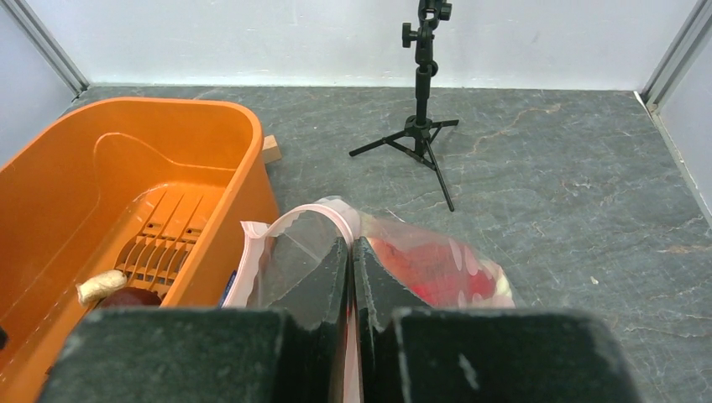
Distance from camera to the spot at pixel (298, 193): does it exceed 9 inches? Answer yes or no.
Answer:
yes
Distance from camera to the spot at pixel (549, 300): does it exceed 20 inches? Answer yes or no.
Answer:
no
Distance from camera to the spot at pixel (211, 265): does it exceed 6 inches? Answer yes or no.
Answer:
yes
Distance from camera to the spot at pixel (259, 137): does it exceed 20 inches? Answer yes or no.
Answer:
no
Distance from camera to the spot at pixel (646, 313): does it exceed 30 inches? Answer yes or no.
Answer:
no
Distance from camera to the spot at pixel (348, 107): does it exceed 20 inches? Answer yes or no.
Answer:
yes
